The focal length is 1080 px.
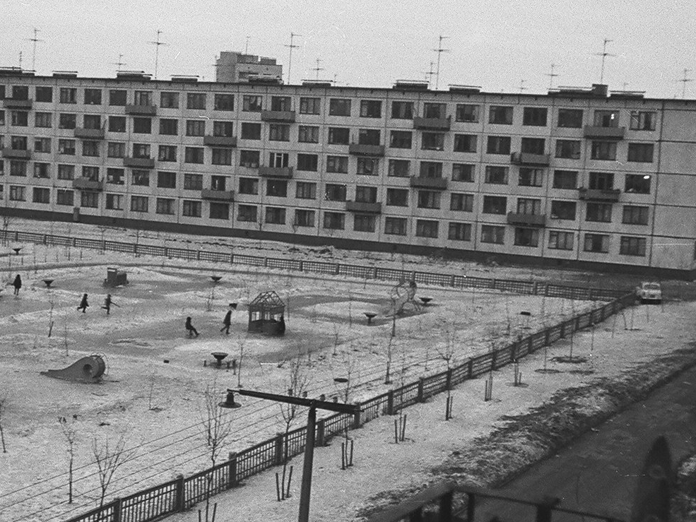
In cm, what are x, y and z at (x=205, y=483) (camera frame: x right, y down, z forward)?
(-319, 498, 2401)

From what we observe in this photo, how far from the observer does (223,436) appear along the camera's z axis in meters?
27.7

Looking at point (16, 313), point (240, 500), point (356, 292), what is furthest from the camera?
point (356, 292)

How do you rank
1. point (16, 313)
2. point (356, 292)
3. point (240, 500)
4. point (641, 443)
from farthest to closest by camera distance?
point (356, 292) > point (16, 313) > point (641, 443) > point (240, 500)

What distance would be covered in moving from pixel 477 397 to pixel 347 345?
10.3m

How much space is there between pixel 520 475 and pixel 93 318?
2619cm

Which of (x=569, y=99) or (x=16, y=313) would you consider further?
(x=569, y=99)

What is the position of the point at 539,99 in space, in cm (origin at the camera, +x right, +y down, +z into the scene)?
(1405, -1183, 8072)

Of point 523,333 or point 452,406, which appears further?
point 523,333

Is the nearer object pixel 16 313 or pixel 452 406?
pixel 452 406

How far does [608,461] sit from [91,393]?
51.0 feet

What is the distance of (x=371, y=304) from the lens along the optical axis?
193ft

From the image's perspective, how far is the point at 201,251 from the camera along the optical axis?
2965 inches

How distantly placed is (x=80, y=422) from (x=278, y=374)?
9.81m

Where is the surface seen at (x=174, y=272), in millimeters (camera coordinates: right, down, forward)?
(-10862, 709, 67604)

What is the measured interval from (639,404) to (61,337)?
22.2 m

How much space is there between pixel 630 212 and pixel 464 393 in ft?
148

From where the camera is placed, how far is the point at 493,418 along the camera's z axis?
3301 centimetres

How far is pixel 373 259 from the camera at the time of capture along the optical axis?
79874mm

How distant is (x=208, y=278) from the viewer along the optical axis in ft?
215

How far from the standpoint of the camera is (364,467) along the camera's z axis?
88.3 ft

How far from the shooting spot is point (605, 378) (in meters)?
40.3

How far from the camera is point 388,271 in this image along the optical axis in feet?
239
